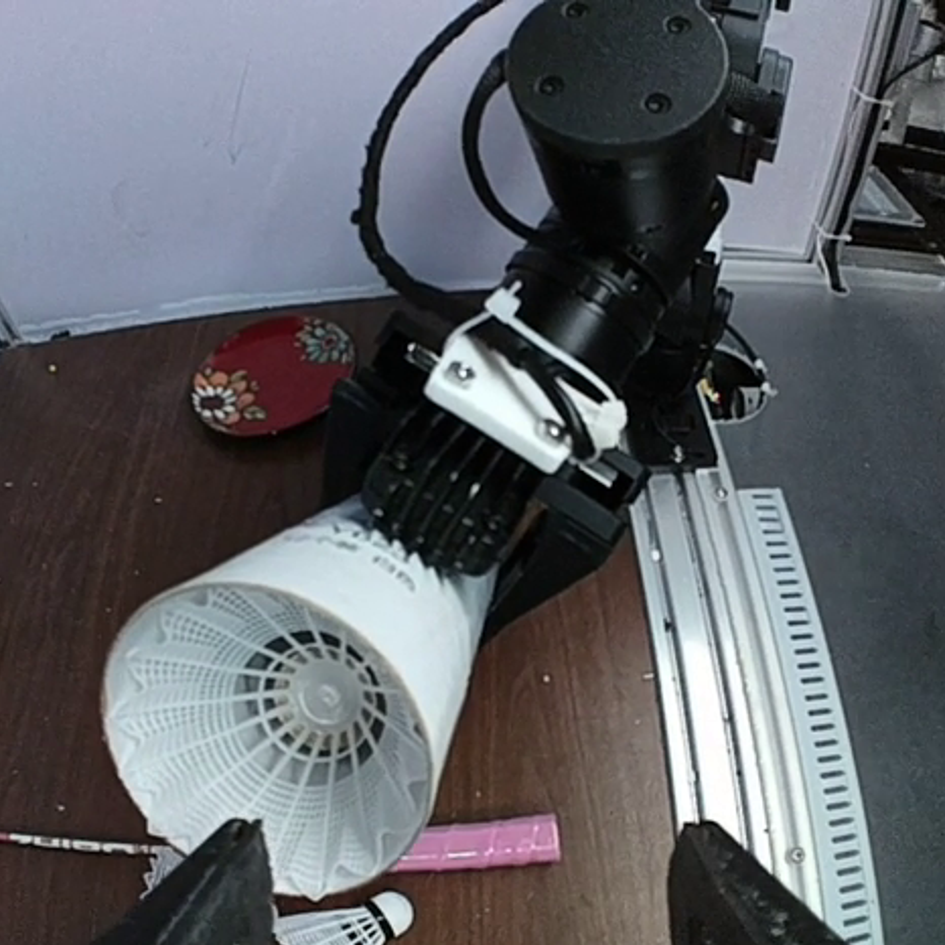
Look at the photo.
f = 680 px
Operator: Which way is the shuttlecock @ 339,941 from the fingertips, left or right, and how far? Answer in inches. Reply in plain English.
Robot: Something like 2.7in left.
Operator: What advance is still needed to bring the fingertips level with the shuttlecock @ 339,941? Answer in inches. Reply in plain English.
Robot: About 4.9in, forward only.
